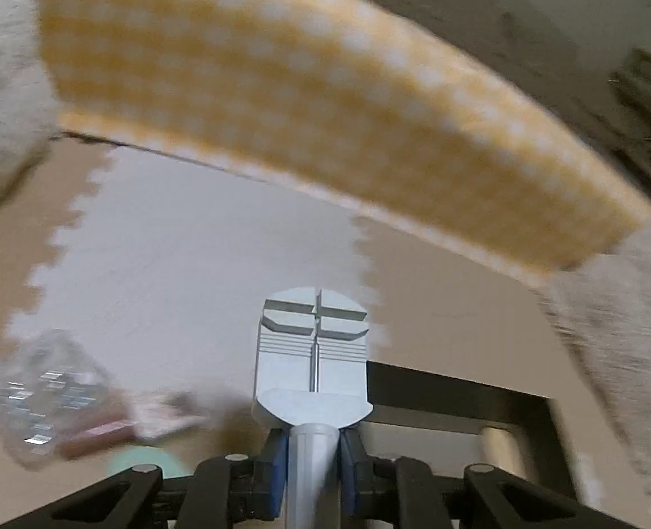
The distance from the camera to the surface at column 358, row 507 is 9.3 cm.
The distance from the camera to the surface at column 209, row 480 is 8.2 cm.
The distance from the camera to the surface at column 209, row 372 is 27.8 cm.
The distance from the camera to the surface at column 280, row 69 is 37.6 cm.
